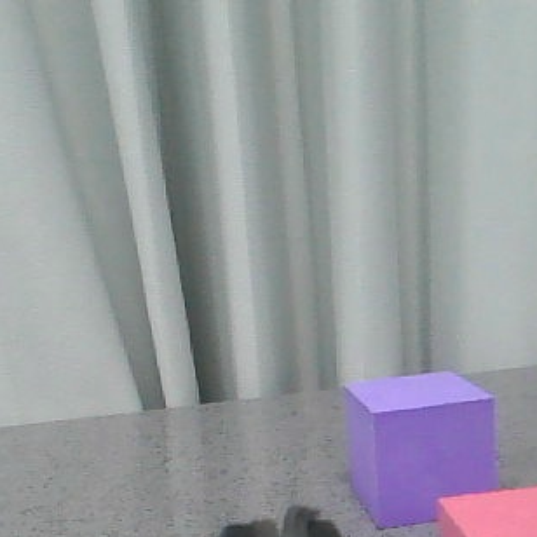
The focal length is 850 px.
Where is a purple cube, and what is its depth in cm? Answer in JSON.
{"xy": [421, 431], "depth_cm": 41.0}
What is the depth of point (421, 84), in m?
0.664
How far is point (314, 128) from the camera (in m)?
0.660
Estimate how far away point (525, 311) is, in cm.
69.6
